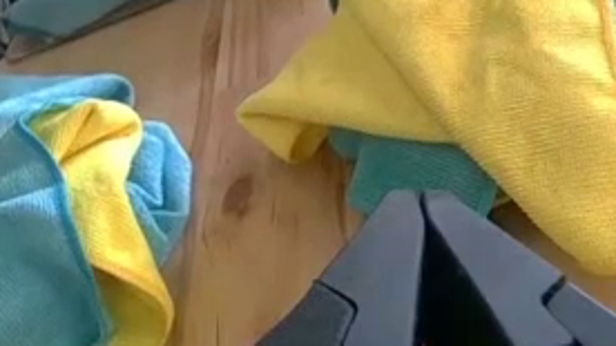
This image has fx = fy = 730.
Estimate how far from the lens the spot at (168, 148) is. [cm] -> 41.3 centimetres.
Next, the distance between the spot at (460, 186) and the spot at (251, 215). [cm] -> It's about 12.2 centimetres.
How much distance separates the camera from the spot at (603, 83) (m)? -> I'd say 0.245 metres.
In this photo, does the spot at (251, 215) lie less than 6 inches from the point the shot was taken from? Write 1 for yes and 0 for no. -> 0
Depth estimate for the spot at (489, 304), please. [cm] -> Maybe 7.1 centimetres.
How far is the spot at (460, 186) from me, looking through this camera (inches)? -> Maybe 11.1 inches.
